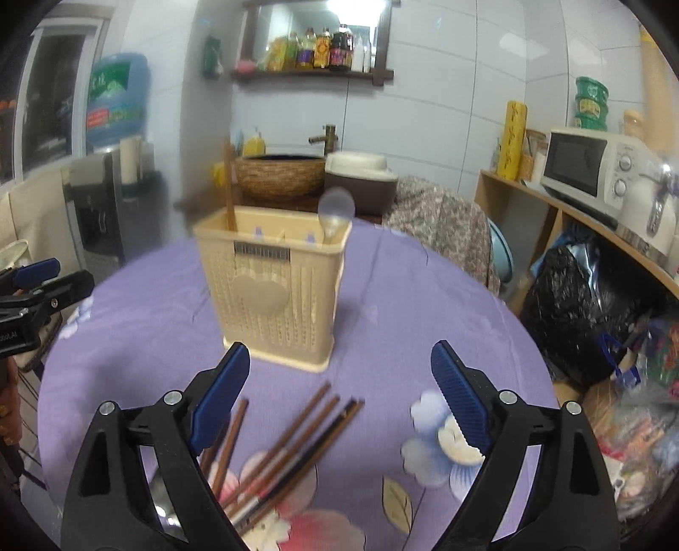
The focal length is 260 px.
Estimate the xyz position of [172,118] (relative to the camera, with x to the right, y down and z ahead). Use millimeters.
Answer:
(-658, -607, 730)

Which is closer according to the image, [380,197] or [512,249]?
[380,197]

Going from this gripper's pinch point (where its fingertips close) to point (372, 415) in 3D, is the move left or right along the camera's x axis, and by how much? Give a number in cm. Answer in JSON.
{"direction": "right", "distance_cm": 3.1}

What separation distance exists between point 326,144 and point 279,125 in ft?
0.913

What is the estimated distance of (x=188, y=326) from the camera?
30.8 cm

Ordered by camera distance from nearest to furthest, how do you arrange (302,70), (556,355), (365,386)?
(365,386), (556,355), (302,70)

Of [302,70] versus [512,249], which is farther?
[512,249]

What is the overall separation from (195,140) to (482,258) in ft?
4.004

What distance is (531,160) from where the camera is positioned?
2.573 ft

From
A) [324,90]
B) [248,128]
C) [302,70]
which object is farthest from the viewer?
[248,128]

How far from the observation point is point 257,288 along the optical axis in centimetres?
22.9

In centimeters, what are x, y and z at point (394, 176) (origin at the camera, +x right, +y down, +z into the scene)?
(16.4, -29.6, 74.7)

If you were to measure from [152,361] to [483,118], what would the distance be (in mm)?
1442

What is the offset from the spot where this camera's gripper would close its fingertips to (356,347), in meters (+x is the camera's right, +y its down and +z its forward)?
(0.019, 0.056, 0.187)

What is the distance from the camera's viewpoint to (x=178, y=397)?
2.50 inches

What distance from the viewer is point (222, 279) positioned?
9.22 inches

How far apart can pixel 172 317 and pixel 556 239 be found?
0.915 meters

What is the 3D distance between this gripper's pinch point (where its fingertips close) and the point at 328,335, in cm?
13.6

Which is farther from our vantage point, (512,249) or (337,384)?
(512,249)

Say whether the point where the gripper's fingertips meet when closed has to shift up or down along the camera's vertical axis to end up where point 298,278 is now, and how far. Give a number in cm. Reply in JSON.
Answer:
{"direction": "up", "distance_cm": 3.2}

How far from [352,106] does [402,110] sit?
0.229m

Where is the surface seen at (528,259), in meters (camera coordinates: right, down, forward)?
(0.806, -0.059, 0.905)

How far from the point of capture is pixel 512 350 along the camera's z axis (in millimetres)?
313

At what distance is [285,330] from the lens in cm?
25.4

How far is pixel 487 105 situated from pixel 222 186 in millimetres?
1330

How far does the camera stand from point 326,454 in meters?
0.194

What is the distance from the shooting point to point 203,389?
7.0 centimetres
